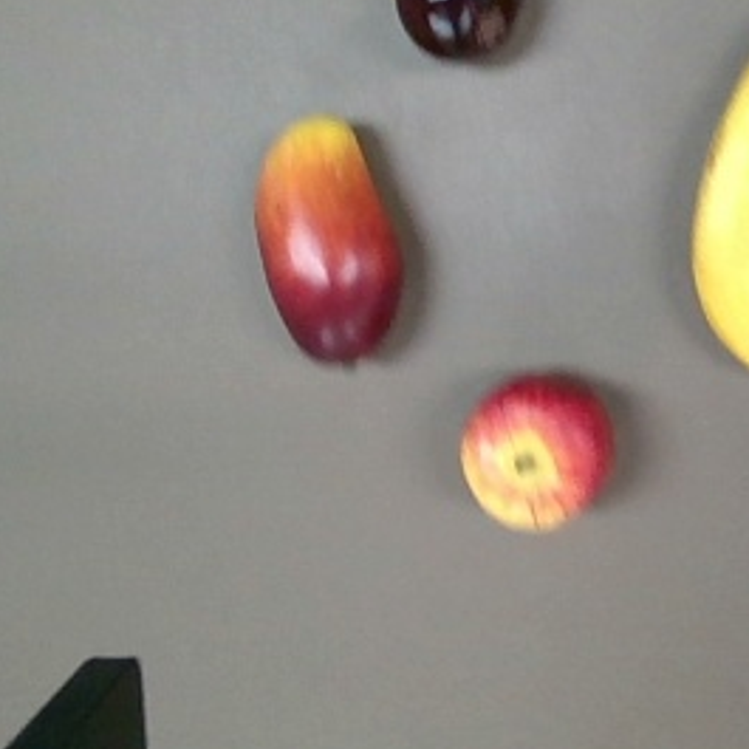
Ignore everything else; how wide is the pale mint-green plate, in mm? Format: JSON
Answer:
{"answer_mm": null}
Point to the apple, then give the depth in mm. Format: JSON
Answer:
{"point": [538, 456], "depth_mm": 500}
